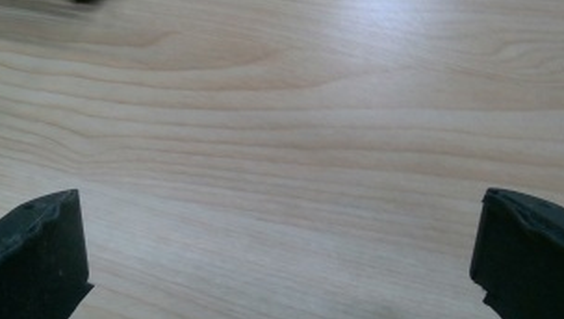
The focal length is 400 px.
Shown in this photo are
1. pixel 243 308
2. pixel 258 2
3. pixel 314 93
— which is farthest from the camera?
pixel 258 2

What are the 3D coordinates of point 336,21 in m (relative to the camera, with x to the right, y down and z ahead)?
(0.025, -0.065, 0.197)

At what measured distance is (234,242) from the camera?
13.4 centimetres

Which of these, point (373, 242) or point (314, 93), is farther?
point (314, 93)

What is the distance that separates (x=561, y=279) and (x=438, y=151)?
92mm

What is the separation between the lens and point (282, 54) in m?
0.18

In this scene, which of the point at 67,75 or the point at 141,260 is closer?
the point at 141,260

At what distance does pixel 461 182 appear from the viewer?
0.15m

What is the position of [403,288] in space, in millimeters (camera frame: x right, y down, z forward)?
(38, 40, 128)

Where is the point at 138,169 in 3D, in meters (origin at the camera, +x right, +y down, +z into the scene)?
(-0.054, 0.004, 0.148)

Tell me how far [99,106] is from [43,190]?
4.2 cm

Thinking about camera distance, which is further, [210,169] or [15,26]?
[15,26]

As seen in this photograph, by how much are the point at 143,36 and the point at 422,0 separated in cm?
13.6

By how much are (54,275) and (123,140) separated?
92 mm

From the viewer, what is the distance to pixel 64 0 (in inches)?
7.93

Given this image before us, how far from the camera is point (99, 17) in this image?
0.639 feet

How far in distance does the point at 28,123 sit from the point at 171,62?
6.5 centimetres

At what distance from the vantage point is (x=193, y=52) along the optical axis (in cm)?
18.3

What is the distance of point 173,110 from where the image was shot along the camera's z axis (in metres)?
0.16

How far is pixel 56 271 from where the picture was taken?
7.1 centimetres

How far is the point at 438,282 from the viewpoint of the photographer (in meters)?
0.13

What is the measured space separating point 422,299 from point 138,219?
0.317 feet

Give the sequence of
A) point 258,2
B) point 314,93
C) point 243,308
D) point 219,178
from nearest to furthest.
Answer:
point 243,308 → point 219,178 → point 314,93 → point 258,2
